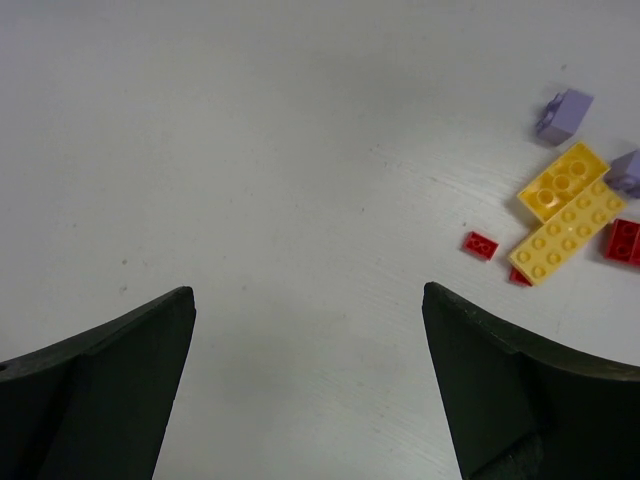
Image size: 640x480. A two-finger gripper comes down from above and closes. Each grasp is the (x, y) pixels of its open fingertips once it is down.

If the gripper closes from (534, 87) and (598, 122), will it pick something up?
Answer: Yes

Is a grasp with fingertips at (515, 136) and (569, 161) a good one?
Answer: No

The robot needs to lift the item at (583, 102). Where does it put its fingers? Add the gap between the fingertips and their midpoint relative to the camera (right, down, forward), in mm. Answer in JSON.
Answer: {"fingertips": [[529, 108], [584, 132]], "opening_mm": 46, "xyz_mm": [189, -98, 314]}

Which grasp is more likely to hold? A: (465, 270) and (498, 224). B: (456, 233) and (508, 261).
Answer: A

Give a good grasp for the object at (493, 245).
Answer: [[467, 266], [490, 225]]

